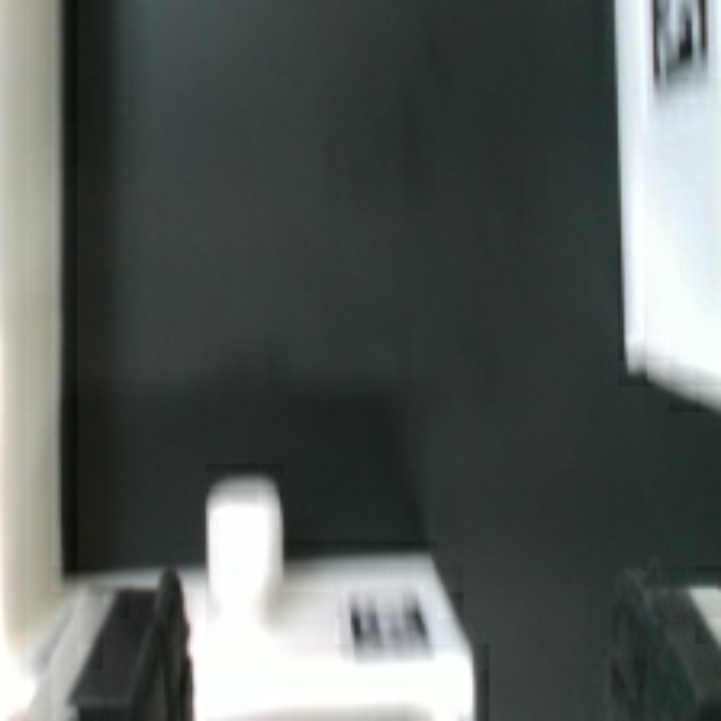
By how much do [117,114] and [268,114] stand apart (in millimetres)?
43

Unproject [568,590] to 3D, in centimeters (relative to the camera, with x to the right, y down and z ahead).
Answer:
(6.7, 4.4, 17.0)

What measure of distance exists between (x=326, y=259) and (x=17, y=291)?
0.079 meters

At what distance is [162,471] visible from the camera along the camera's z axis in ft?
0.506

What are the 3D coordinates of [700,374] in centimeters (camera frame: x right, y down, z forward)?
(9.0, 0.3, 13.7)

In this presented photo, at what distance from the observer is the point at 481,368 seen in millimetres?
162

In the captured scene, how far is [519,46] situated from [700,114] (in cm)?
5.0

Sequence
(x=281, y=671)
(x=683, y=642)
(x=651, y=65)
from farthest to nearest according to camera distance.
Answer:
(x=651, y=65), (x=281, y=671), (x=683, y=642)

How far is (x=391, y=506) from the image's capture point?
0.531 ft

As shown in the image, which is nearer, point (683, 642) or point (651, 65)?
point (683, 642)

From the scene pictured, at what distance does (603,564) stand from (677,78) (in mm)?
88

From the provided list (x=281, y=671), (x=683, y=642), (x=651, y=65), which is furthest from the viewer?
(x=651, y=65)

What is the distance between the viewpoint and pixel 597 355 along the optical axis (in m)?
0.165

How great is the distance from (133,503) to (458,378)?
102 millimetres

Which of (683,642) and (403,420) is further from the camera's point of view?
(403,420)

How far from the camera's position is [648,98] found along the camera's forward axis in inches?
5.97

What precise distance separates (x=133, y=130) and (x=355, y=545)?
0.315 feet

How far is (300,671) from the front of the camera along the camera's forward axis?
12.1cm

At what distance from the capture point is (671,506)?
0.171 meters

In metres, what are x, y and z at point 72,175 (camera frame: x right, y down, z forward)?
(-0.084, -0.029, 0.146)

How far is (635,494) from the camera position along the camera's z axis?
0.557ft

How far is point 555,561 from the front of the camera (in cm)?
16.9

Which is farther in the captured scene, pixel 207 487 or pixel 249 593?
pixel 207 487
